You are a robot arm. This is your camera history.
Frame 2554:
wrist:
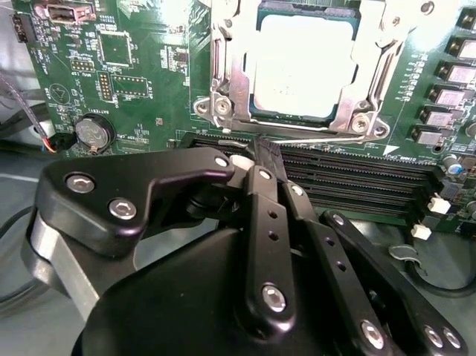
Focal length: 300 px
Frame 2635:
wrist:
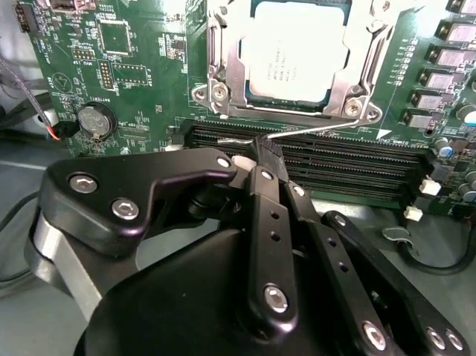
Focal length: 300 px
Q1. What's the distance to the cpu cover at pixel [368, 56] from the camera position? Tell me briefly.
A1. Roughly 13.5 cm.

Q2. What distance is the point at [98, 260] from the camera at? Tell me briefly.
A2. 6.9 cm or so.

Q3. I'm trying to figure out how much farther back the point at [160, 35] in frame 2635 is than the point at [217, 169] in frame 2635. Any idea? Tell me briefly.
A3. Looks like 4.0 cm.

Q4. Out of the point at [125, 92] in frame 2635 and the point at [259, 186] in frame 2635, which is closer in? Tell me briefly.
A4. The point at [259, 186] in frame 2635 is nearer the lens.

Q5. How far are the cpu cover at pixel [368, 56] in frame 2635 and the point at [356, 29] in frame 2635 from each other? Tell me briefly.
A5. Just about 1.4 cm.

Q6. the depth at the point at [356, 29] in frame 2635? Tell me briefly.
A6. Estimated at 12.9 cm.

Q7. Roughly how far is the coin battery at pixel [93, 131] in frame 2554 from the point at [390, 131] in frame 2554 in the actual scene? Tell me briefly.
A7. The distance is about 16.7 cm.

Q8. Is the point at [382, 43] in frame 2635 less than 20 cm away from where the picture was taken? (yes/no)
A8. yes

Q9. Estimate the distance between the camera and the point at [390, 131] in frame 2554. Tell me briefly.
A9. The depth is 15.2 cm.

